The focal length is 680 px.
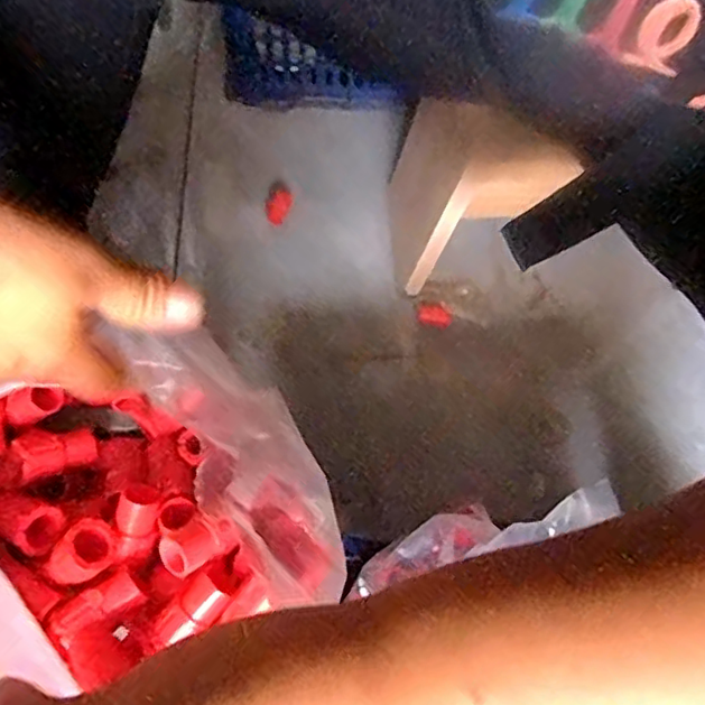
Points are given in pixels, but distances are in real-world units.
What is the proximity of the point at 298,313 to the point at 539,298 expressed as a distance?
271 mm

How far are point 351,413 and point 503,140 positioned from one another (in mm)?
314

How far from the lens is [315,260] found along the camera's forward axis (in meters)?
0.816

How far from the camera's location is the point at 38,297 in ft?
0.725

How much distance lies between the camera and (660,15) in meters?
0.207

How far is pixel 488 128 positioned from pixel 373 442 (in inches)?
12.75

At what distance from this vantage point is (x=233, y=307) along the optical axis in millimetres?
786

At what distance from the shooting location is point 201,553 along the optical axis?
309mm

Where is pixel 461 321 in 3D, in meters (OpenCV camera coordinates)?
(0.117, -0.034, 0.729)

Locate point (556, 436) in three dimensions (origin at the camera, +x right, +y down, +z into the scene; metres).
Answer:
(0.205, 0.084, 0.679)

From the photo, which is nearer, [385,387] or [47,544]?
[47,544]

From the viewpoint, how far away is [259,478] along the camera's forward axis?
295mm

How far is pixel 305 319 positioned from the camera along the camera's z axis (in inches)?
30.62

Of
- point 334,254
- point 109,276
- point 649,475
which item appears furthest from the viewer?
point 334,254

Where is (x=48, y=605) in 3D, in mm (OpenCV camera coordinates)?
(-140, 117, 312)

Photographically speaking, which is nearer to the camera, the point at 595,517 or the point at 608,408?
the point at 595,517

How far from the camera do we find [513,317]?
0.735 m

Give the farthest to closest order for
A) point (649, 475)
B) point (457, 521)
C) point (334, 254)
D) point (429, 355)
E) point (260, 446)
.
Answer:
1. point (334, 254)
2. point (429, 355)
3. point (649, 475)
4. point (457, 521)
5. point (260, 446)

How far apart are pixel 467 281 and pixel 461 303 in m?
0.025

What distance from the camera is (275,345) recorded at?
75.9 centimetres

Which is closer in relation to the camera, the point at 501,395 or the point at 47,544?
the point at 47,544

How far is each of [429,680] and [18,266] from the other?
0.560 ft

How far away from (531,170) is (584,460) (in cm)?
29.4
